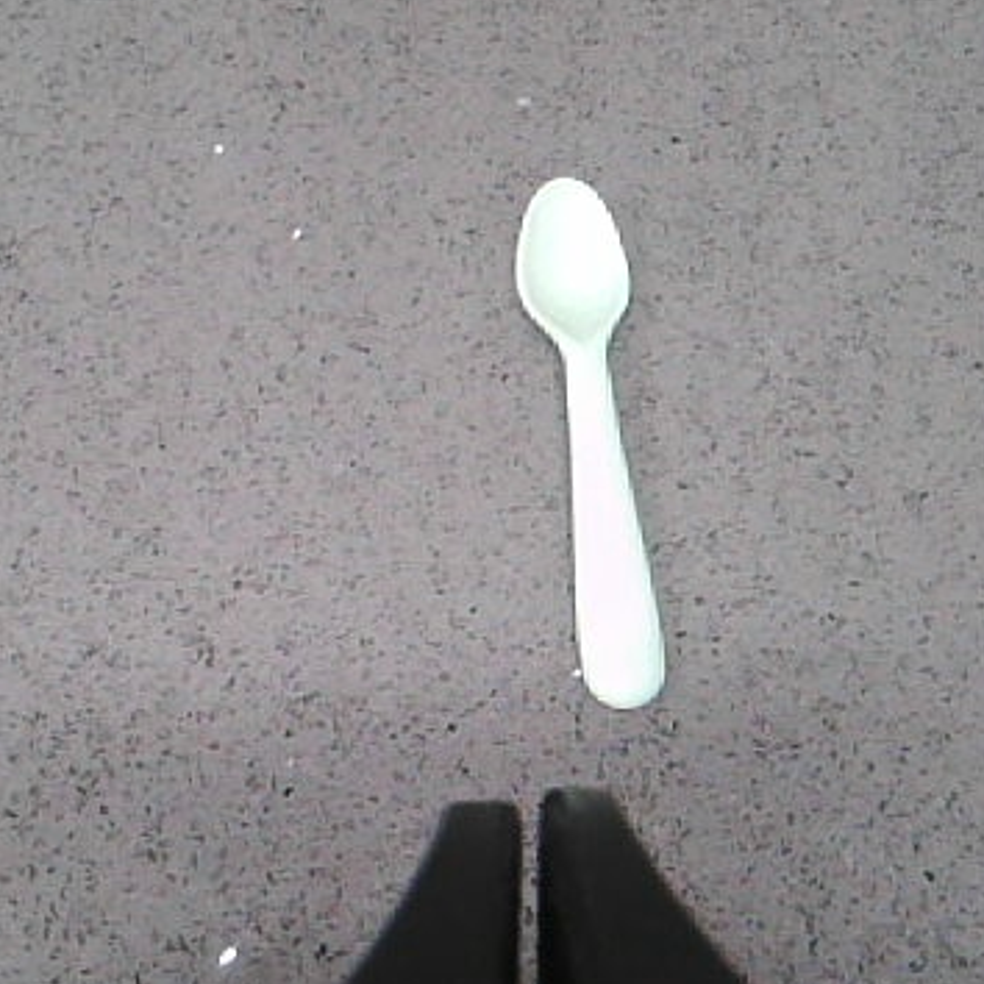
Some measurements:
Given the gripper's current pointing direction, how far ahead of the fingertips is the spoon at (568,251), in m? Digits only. 0.303
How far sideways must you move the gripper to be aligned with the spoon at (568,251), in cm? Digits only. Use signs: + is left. -1.9
